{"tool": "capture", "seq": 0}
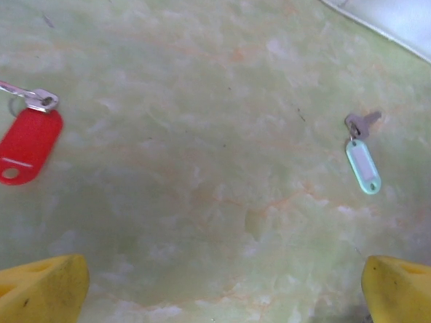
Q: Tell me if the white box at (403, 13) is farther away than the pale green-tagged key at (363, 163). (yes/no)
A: Yes
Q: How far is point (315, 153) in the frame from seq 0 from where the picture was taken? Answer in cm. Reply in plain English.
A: Somewhere near 22.9 centimetres.
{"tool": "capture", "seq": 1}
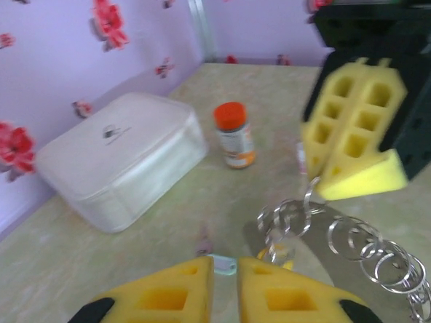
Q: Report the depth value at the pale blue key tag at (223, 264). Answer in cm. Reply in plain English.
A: Maybe 37.7 centimetres.
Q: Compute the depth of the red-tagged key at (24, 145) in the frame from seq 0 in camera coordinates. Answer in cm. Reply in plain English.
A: About 14.7 centimetres from the camera.
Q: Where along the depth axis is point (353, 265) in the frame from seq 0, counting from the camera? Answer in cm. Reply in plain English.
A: Close to 21.0 centimetres.
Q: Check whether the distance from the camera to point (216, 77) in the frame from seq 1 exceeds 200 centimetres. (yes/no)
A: No
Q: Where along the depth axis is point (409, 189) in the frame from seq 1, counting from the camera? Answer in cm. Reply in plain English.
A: Its depth is about 39.2 centimetres.
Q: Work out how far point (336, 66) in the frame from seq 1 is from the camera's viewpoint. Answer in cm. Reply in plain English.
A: Point (336, 66) in the frame from seq 1 sits about 14.2 centimetres away.
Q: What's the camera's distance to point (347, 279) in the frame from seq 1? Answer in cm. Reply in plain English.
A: Looks like 32.6 centimetres.
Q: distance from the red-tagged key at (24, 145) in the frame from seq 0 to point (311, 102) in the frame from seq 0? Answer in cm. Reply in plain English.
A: Roughly 21.0 centimetres in a straight line.
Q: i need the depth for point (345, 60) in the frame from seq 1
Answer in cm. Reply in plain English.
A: About 13.8 centimetres.
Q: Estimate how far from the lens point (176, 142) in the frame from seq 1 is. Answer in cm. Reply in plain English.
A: That's 48.6 centimetres.
